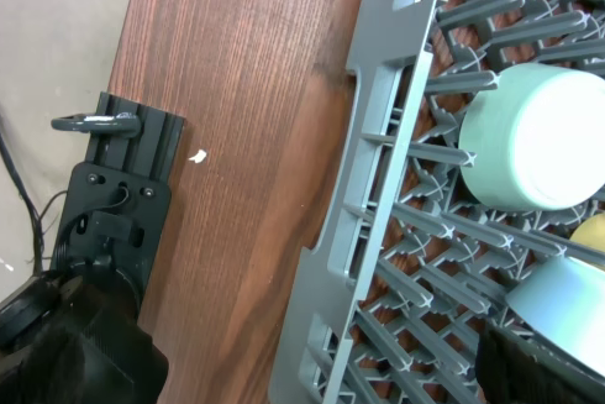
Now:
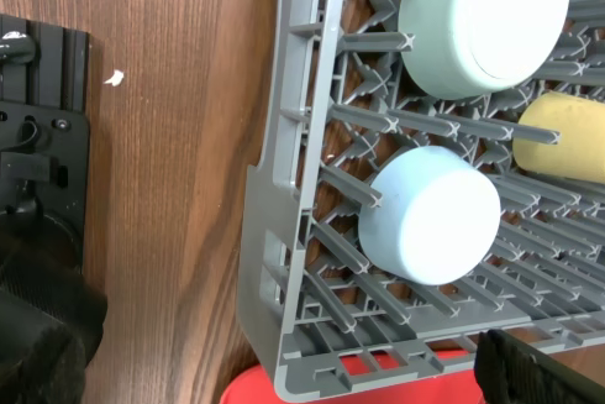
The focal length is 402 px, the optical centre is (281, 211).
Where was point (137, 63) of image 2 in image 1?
[219, 146]
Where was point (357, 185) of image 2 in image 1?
[403, 279]
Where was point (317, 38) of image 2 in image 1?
[387, 146]
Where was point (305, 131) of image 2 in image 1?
[364, 225]
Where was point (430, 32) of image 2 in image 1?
[490, 152]
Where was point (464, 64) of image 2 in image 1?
[521, 184]
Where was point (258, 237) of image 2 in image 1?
[304, 318]
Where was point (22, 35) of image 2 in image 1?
[133, 116]
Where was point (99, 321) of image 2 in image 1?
[158, 383]
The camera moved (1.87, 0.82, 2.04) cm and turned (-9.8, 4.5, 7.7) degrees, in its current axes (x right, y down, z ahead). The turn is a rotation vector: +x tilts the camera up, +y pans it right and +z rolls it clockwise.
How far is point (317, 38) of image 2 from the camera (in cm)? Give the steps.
In image 1: (387, 146)
Lens distortion: small
With the camera's turn undone = (387, 146) rotated by (9.8, -4.5, -7.7) degrees = (343, 62)
Shift in x = 343 - 317 = 26 px
Pixels from centre = 343 - 281 = 62 px
Depth = (focal length · move right - pixels from centre · move ahead) / shift = (402 · 1.87 - 62 · 2.04) / 26 = (751.74 - 126.48) / 26 = 625.26 / 26 = 24.0 cm
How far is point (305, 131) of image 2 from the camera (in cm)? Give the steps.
In image 1: (364, 225)
Lens distortion: small
With the camera's turn undone = (364, 225) rotated by (9.8, -4.5, -7.7) degrees = (329, 147)
Shift in x = 329 - 305 = 24 px
Pixels from centre = 329 - 281 = 48 px
Depth = (focal length · move right - pixels from centre · move ahead) / shift = (402 · 1.87 - 48 · 2.04) / 24 = (751.74 - 97.92) / 24 = 653.82 / 24 = 27.2 cm
